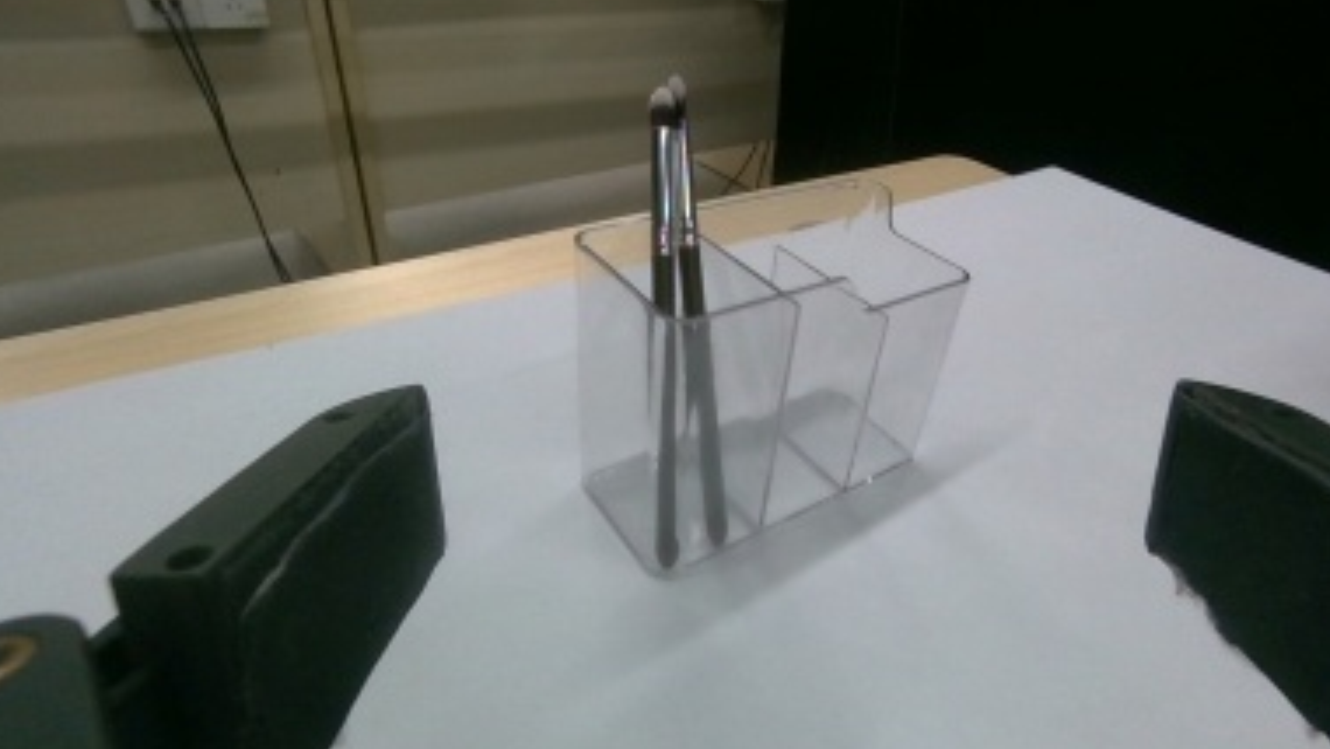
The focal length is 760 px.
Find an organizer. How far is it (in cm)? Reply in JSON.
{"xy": [750, 404], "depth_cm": 22.7}
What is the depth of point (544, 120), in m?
1.533
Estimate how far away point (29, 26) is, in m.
0.993
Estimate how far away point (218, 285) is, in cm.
133.1
